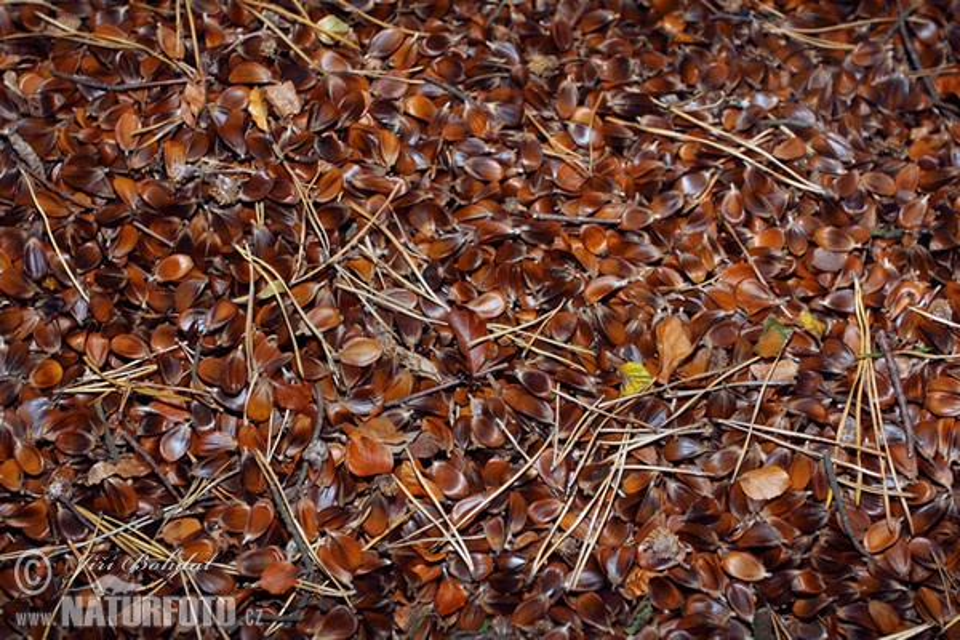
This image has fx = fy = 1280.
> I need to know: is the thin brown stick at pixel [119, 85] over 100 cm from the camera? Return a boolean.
false
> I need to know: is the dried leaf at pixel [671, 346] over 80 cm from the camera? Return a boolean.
false
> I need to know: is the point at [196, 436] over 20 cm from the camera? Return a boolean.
true
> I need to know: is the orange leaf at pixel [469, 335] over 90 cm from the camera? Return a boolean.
false
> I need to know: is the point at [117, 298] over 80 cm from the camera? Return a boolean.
false
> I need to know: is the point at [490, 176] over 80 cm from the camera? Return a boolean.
false
